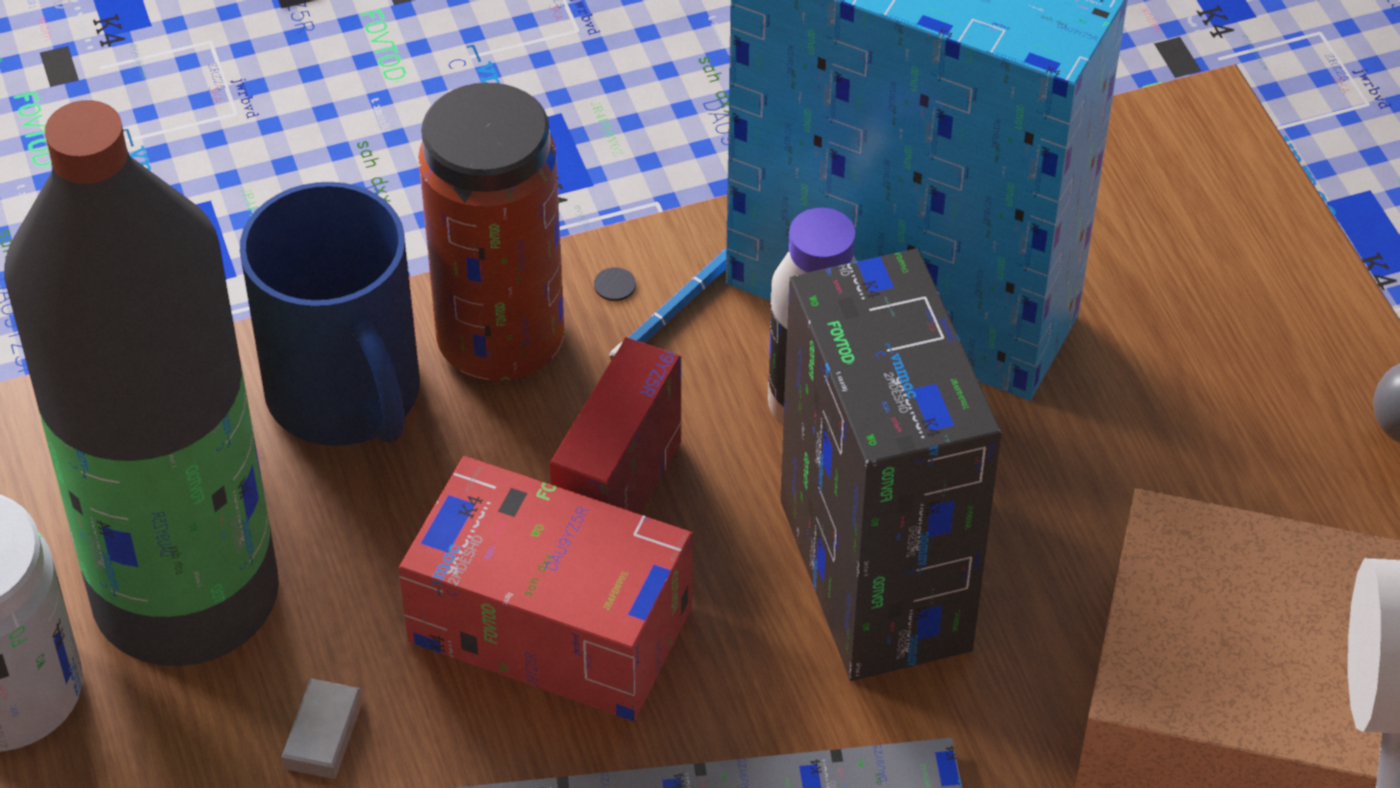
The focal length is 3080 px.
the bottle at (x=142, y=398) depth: 1.26 m
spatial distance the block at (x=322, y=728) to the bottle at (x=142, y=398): 0.20 m
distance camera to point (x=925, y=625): 1.39 m
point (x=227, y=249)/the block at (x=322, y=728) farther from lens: point (x=227, y=249)
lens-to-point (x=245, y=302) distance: 2.71 m
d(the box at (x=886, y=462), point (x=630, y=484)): 0.19 m
